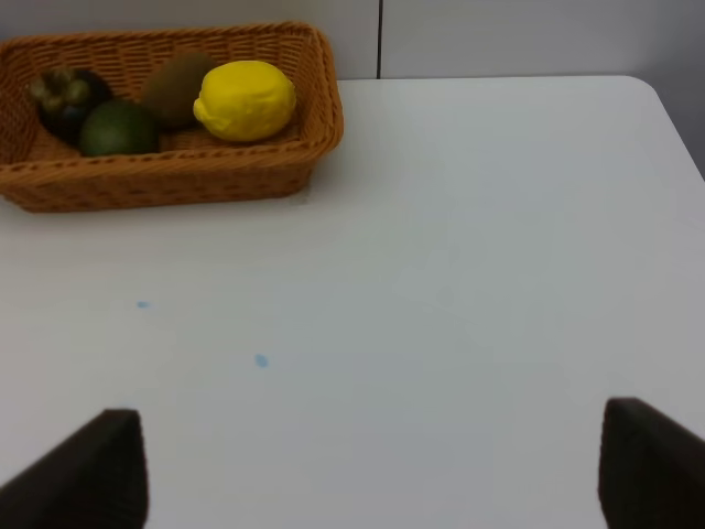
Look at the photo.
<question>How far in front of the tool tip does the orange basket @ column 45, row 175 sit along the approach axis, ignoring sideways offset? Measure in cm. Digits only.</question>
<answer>35.8</answer>
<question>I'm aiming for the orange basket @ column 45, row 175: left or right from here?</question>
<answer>left</answer>
